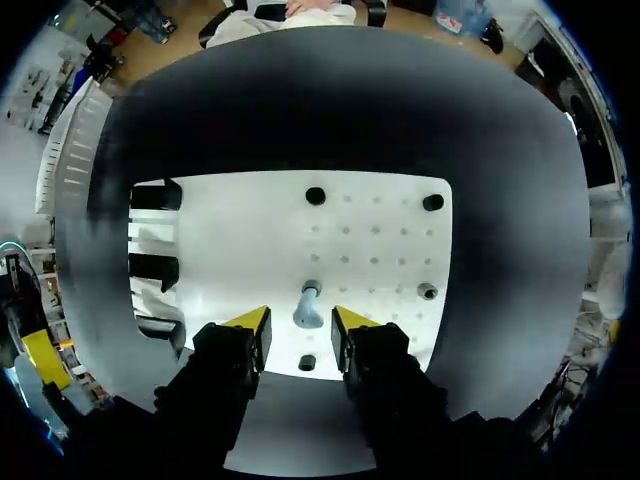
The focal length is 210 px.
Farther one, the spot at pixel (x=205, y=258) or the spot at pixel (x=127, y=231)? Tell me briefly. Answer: Looks like the spot at pixel (x=127, y=231).
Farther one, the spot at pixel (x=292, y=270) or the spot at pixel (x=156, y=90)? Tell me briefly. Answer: Looks like the spot at pixel (x=156, y=90).
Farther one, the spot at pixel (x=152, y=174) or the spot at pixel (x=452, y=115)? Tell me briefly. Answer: Looks like the spot at pixel (x=152, y=174).
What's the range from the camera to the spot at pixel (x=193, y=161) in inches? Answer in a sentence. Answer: Its depth is about 6.4 in.
